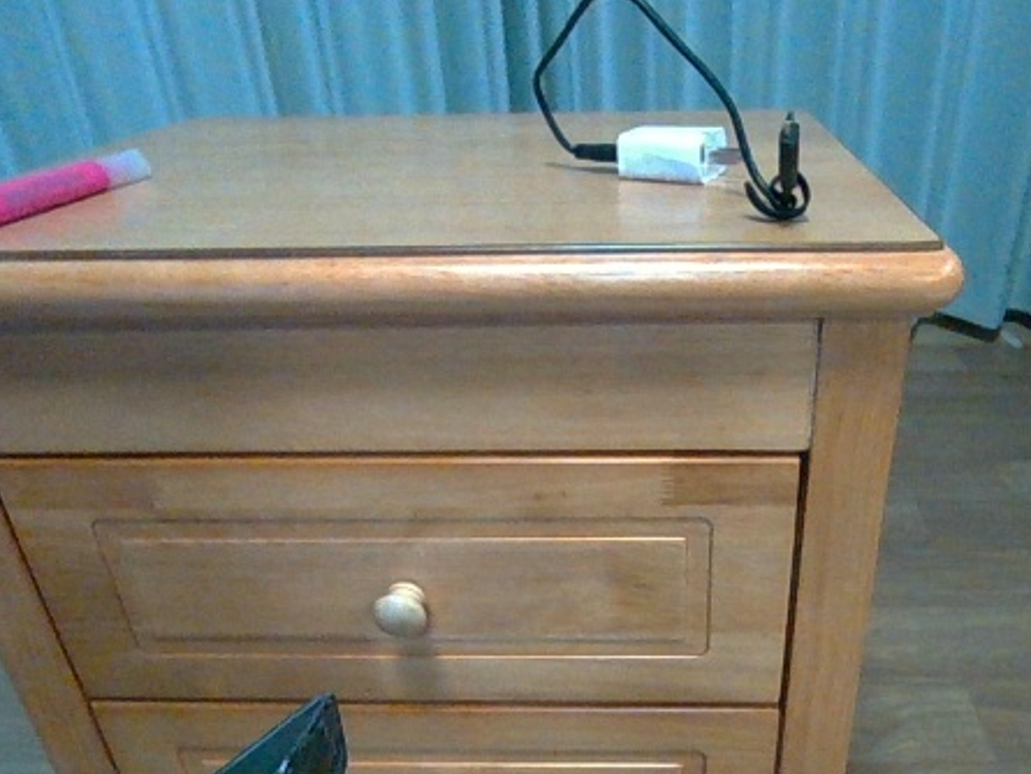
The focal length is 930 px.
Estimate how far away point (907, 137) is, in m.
1.404
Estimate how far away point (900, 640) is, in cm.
91.8
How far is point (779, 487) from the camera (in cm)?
41.1
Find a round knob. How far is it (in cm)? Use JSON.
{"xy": [401, 610], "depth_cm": 42.8}
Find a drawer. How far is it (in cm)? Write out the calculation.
Position in the image: (575, 580)
Opposite edges: (35, 580), (788, 580)
Span in pixels = 788 - 35 = 753 px
Real span ~ 36.5 cm
Depth = focal length * real span / span in pixels = 930 * 36.5 / 753 = 45.1 cm
